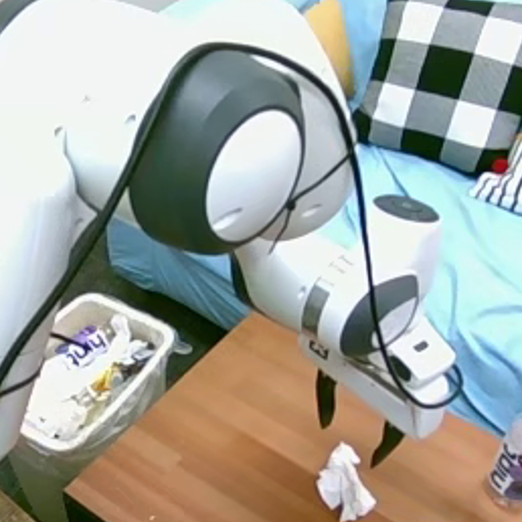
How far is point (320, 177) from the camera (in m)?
0.532
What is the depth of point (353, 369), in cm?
91.5
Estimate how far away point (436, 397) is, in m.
0.841
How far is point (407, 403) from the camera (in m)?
0.862
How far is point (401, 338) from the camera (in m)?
0.834
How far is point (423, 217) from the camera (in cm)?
75.4
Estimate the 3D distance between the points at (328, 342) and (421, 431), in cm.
18.7
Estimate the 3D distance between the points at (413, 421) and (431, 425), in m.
0.020
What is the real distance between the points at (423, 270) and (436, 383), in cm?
13.3
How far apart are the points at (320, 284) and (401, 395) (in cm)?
20.2
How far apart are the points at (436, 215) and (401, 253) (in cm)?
5.6
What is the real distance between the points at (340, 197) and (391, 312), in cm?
20.8
